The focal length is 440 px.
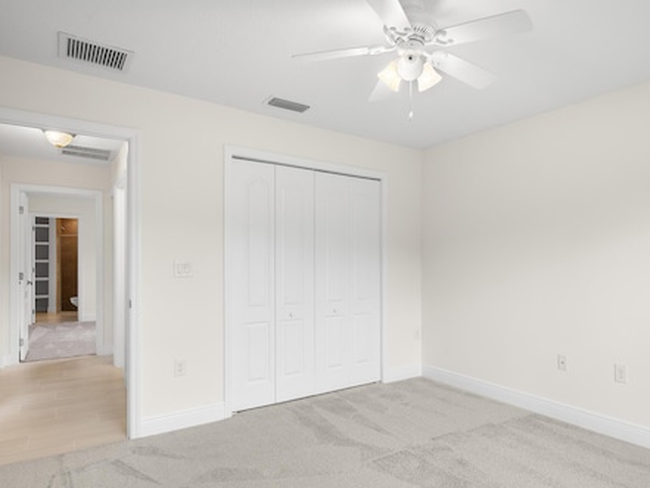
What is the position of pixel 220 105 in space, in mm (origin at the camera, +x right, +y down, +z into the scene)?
(-817, -1097, 3703)

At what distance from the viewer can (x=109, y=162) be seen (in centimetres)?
612

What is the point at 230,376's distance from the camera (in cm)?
362

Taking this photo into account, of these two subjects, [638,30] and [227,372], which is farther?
[227,372]

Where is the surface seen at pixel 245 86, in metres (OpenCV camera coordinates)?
(-0.55, -1.11, 3.28)

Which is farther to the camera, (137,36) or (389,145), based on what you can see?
(389,145)

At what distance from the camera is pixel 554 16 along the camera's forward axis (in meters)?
2.22

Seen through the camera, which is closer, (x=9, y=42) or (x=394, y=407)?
(x=9, y=42)

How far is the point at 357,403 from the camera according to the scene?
385cm

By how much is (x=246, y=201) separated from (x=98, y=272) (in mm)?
3309

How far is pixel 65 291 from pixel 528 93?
35.6 feet

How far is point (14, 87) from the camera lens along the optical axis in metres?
3.01

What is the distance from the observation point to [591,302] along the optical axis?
3.17m

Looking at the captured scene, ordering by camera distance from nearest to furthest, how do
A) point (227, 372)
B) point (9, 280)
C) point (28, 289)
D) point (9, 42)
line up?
point (9, 42) → point (227, 372) → point (9, 280) → point (28, 289)

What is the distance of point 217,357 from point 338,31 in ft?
8.27

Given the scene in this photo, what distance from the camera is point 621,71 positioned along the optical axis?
278 centimetres

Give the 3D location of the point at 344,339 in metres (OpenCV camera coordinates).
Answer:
(0.20, 0.95, 4.33)

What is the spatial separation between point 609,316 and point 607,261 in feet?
1.32

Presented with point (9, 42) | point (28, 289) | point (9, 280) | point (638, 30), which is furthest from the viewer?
point (28, 289)

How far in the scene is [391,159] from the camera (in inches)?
184

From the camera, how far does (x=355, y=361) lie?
14.4 feet

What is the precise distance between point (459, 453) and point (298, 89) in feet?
9.04

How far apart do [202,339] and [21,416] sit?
1.63 meters
